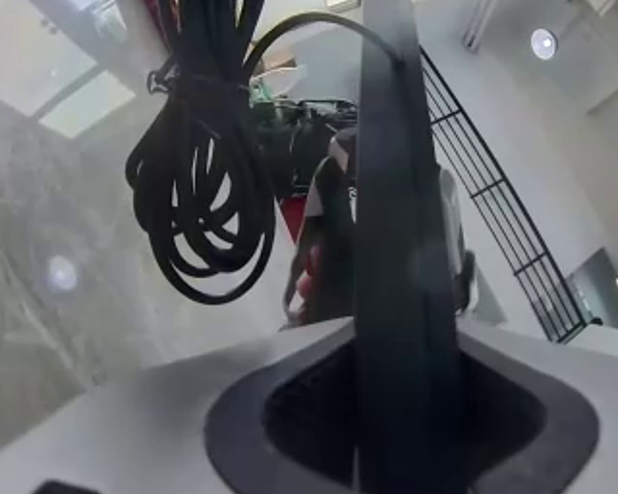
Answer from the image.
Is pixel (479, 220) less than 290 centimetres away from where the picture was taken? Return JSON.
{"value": false}

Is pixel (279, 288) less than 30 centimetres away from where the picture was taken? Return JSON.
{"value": false}

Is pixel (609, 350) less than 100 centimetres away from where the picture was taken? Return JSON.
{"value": false}

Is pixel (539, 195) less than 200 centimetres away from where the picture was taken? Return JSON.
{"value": false}

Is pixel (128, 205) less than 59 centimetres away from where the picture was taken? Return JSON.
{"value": true}

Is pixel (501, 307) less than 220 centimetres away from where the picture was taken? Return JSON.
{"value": false}

